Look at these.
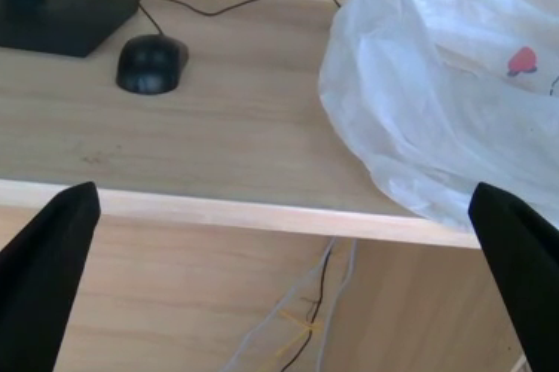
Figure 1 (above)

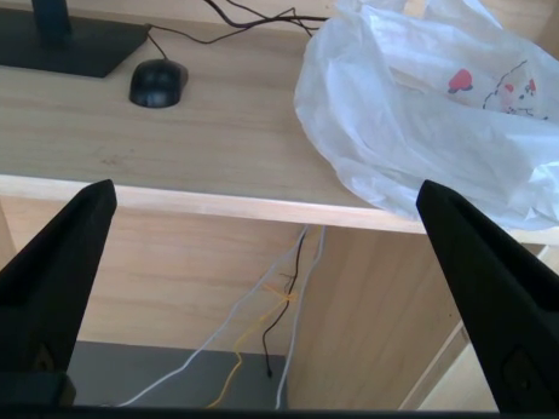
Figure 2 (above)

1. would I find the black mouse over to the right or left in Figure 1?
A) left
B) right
A
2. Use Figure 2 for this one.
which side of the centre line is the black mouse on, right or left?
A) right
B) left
B
